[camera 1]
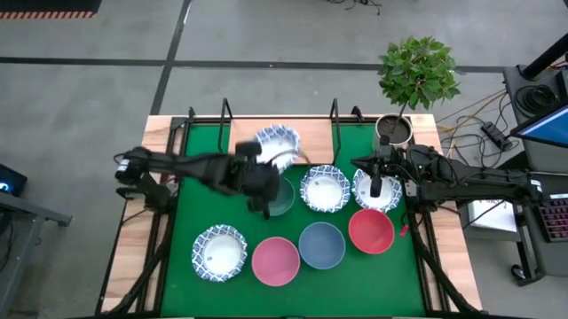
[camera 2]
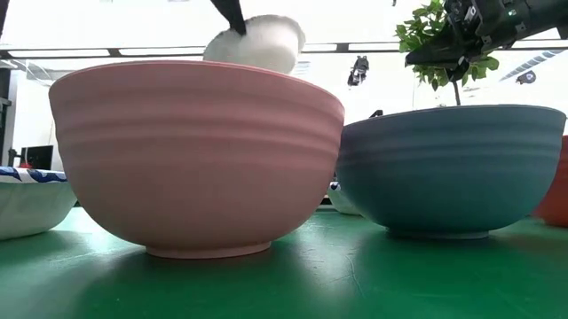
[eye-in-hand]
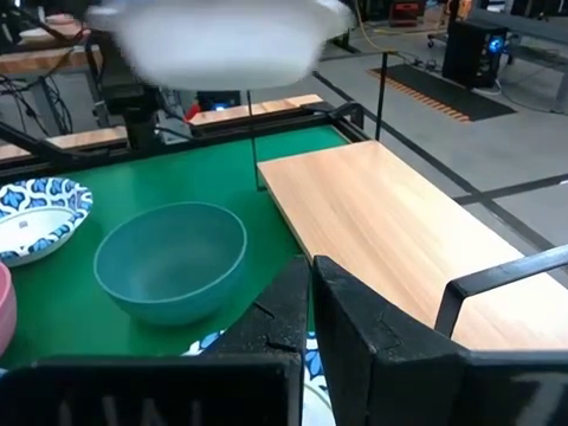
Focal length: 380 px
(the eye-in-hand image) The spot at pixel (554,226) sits 178 centimeters from the camera.
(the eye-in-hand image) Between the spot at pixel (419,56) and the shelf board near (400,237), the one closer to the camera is the shelf board near (400,237).
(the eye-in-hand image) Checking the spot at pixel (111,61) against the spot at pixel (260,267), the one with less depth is the spot at pixel (260,267).
